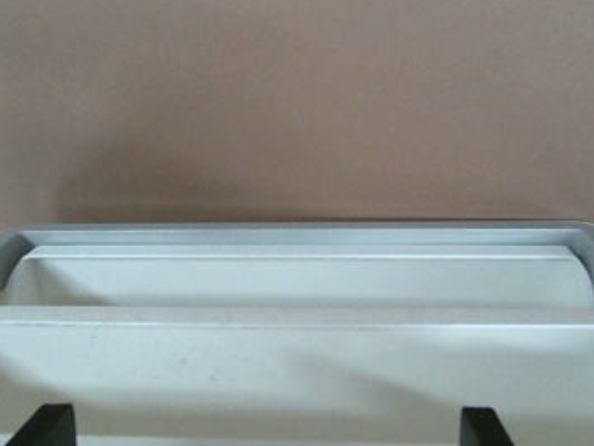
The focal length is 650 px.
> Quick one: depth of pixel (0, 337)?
24.5 cm.
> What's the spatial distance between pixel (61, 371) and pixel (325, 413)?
10.0 cm.
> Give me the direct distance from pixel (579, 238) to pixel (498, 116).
6.4 cm.
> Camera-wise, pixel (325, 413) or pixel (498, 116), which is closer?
Pixel (325, 413).
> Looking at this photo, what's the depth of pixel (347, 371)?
23.4 cm.
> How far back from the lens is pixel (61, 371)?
24.8 cm.
